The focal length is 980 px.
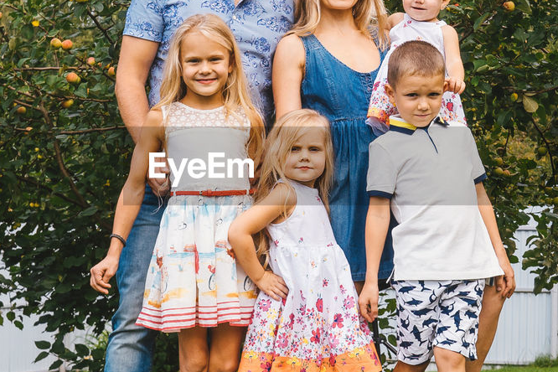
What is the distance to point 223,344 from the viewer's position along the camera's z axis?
336 centimetres

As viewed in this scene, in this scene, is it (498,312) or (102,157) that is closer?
(498,312)

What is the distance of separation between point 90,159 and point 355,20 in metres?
2.34

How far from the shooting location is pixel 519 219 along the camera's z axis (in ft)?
18.9

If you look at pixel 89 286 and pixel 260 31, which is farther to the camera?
pixel 89 286

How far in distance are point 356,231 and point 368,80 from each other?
0.53 m

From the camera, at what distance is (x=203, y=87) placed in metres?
3.29

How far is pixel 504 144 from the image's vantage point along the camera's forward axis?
244 inches

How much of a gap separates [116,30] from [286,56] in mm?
1335

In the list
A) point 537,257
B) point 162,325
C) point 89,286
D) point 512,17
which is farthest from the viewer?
point 537,257

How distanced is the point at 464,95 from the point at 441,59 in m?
1.55

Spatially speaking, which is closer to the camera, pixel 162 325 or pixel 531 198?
pixel 162 325

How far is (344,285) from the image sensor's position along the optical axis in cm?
330

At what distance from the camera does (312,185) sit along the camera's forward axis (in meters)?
3.36

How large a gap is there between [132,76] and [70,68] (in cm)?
122

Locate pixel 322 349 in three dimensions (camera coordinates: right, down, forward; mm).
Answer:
(147, 545, 3262)

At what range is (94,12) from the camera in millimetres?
4383

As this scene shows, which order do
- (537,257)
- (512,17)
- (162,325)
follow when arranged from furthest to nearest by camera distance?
(537,257) > (512,17) > (162,325)

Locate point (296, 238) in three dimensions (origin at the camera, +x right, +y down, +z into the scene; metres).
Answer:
(0.06, 0.18, 3.28)

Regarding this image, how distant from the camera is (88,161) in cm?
541

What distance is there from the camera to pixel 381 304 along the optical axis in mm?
9216

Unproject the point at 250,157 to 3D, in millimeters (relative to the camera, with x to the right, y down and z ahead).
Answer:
(-97, -97, 3361)

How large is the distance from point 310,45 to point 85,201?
6.60 feet
